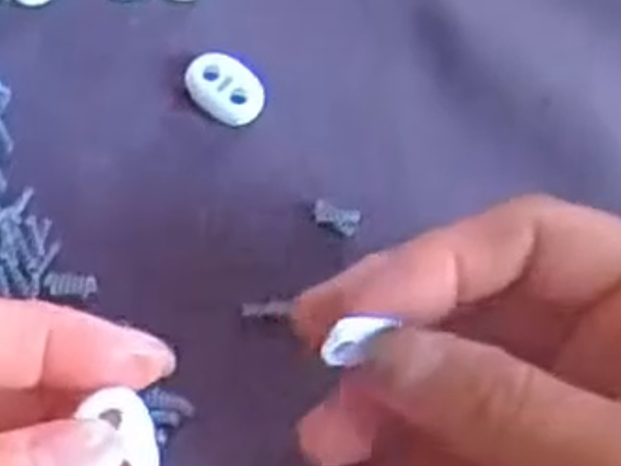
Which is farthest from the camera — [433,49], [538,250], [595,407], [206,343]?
[433,49]

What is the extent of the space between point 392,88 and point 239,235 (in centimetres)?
5.9

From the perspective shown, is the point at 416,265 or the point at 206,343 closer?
the point at 416,265

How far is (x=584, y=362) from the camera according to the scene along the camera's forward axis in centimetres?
26.3

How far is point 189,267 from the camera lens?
31.3 centimetres

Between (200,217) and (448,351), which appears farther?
(200,217)

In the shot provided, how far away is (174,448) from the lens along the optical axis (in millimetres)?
295

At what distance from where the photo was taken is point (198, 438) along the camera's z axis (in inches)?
11.66

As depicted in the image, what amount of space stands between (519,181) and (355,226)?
0.143 feet

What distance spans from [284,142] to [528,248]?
9.1 cm

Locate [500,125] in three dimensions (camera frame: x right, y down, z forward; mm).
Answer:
(50, -28, 327)

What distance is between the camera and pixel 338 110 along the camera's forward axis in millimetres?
332

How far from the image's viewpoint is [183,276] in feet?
1.023

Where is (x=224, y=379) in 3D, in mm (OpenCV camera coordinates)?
(-21, 36, 302)

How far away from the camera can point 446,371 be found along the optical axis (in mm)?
249

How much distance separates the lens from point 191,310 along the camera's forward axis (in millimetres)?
308

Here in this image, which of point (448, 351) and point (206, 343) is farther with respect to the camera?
point (206, 343)

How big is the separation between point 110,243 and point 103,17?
2.64 inches

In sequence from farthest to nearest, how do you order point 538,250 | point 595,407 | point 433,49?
point 433,49 > point 538,250 > point 595,407

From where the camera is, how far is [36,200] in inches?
12.32

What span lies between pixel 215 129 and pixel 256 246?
0.115ft

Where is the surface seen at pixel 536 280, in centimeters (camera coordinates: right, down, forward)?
(4.7, 1.0, 26.3)

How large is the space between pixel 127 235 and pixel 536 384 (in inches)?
4.67
